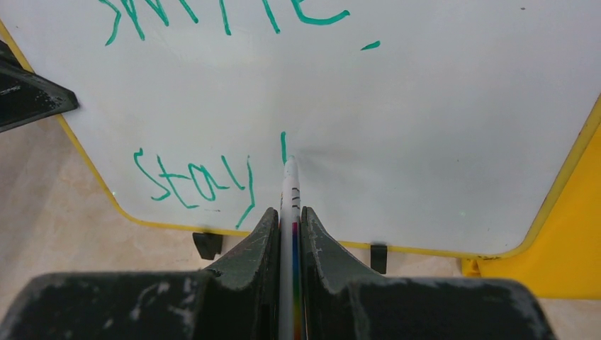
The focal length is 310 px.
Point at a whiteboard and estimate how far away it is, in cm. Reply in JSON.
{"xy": [427, 97], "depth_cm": 17.2}
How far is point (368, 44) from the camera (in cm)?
16.2
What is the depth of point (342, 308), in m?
0.03
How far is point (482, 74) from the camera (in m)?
0.16
